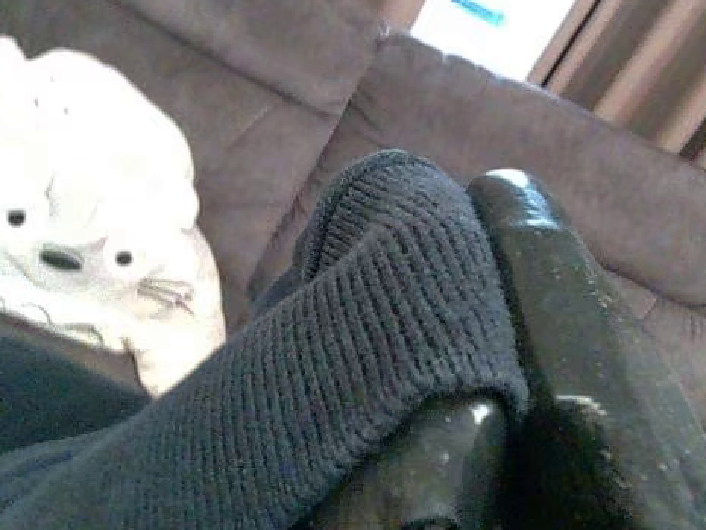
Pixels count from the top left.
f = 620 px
Input: Where along the depth axis is point [151, 310], counting from the camera (millimeters)? Roughly is fine. Number only.
Output: 694
Input: For this image, determine the depth of point [96, 85]. In millimeters, please. Roughly is fine. Number only.
Output: 768
Input: Along the viewing direction, how far away is point [181, 152] (millimeters)? Roughly is fine. Number only.
Output: 799
Input: I'd like the distance from the camera to point [591, 199]. In millimeters, please. Roughly is fine. Number only.
Output: 968
Input: Could you estimate how much farther point [34, 105] is from the camera than point [44, 160] (millimeters)? Roughly is fine. Number only.
Output: 99
Input: How far does the camera sit from point [252, 357] (millimeters)? Roughly is fine. Number only.
Output: 68
